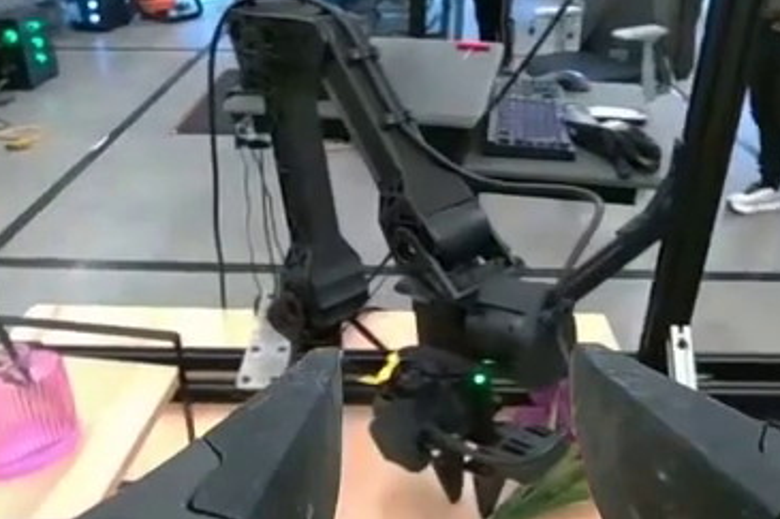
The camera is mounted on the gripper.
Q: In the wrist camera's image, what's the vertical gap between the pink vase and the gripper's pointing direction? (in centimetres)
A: 19.9 down
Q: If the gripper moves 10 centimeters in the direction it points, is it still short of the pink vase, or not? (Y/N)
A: Y.
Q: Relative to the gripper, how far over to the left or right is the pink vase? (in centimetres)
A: 25.2 left
